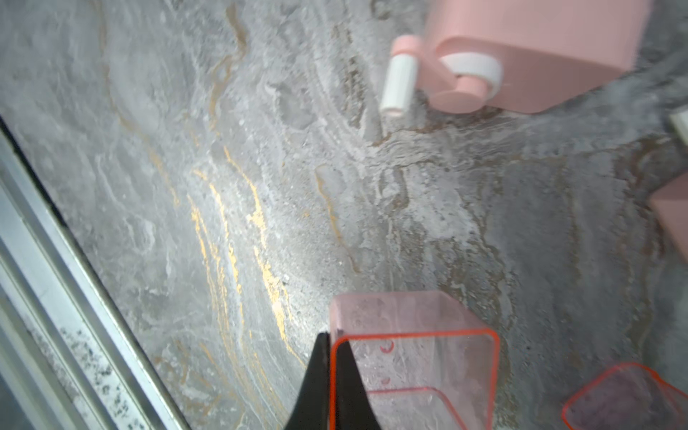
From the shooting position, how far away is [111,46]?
0.16 metres

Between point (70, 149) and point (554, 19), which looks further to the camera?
point (70, 149)

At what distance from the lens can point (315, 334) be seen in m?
0.16

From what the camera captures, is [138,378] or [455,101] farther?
[138,378]

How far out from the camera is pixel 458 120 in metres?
0.15

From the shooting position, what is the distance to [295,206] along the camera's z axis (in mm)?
155

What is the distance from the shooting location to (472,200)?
151 millimetres

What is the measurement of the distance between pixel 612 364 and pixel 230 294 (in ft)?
0.81

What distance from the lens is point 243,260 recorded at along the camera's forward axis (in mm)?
158

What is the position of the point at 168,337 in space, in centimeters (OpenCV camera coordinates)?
(-11.1, 7.9, 16.2)

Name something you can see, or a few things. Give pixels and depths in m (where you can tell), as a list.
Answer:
- pink pencil sharpener [520, 48]: 0.102 m
- clear pink tray [413, 357]

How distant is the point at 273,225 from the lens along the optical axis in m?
0.16

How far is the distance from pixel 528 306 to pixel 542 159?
86mm

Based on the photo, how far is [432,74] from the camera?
105 mm

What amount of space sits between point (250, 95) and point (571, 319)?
24.2 centimetres

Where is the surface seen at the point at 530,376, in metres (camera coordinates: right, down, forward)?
(0.126, 0.099, 0.153)

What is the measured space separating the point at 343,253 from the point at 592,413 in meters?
0.18
